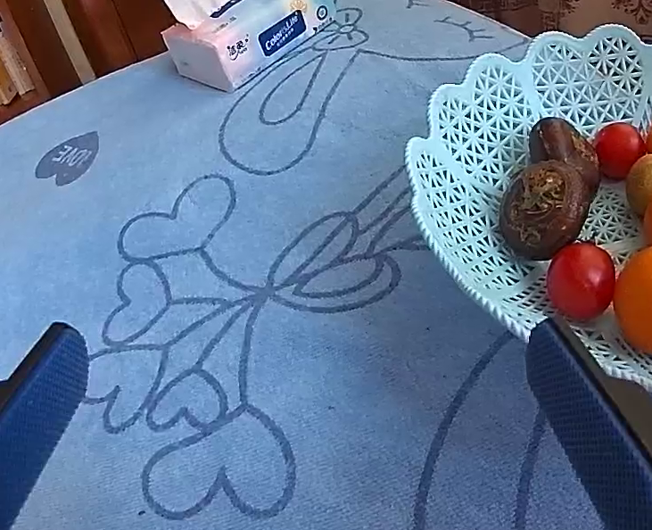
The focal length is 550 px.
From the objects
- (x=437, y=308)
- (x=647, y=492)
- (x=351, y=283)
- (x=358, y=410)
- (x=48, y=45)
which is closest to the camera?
(x=647, y=492)

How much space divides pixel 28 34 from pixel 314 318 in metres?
1.197

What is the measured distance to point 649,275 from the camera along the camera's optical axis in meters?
0.167

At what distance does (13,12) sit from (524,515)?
131.6cm

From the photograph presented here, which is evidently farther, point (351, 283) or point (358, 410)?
point (351, 283)

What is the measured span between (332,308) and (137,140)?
23.9 centimetres

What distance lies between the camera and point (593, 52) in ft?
0.827

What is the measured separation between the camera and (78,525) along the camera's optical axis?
19.0 cm

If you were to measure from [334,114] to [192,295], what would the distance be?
156 millimetres

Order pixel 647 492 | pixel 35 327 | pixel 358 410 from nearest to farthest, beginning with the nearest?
pixel 647 492 → pixel 358 410 → pixel 35 327

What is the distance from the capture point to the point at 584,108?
259 mm

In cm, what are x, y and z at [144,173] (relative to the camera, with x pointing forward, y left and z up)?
(35.5, 12.3, 6.0)

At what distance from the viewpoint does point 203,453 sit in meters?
0.205

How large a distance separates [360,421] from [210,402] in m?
0.064

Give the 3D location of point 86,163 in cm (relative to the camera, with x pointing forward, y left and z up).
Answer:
(39.1, 18.5, 7.4)

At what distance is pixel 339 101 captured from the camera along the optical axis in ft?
1.157

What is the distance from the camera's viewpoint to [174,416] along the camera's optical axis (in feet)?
0.724

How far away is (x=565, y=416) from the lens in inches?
3.78

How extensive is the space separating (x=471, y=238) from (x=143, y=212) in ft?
0.668

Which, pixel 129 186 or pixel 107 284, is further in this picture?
pixel 129 186

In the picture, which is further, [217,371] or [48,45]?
[48,45]

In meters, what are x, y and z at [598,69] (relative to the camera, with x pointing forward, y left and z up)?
(0.254, -0.148, 0.099)

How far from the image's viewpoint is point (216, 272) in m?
0.273
